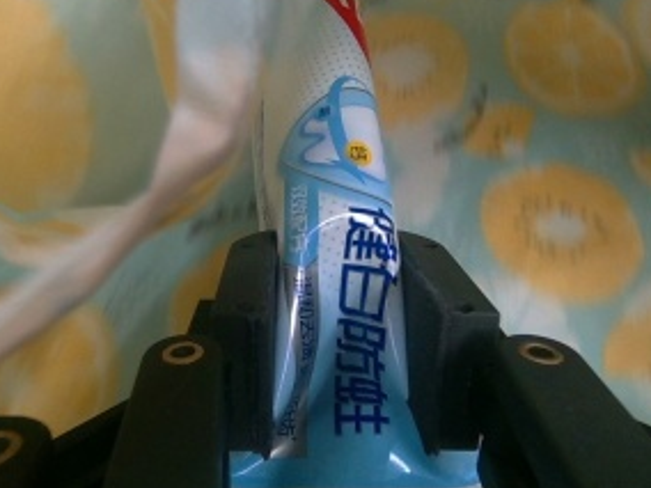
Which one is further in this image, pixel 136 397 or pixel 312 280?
pixel 312 280

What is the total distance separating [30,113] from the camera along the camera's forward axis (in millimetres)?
146

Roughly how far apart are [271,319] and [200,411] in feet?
0.071

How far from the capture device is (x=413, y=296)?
8.4cm

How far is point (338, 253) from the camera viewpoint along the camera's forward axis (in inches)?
3.33

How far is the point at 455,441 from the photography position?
7.7cm

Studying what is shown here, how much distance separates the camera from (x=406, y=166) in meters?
0.155

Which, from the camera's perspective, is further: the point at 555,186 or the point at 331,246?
the point at 555,186

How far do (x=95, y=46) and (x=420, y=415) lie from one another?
15.0 centimetres

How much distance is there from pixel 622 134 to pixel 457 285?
0.121 m

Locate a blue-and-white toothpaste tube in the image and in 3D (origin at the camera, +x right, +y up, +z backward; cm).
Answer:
[335, 253], at (0.2, -0.2, -8.5)

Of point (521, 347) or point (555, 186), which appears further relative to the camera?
point (555, 186)

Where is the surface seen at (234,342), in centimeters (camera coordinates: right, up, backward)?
(-1.4, -1.5, -7.3)

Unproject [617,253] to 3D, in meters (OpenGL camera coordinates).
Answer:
(0.086, -0.003, -0.153)

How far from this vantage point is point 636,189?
16.1cm

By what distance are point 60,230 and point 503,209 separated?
0.428ft

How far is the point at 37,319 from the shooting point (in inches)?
5.05

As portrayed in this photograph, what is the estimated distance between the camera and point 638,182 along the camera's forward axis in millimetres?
162
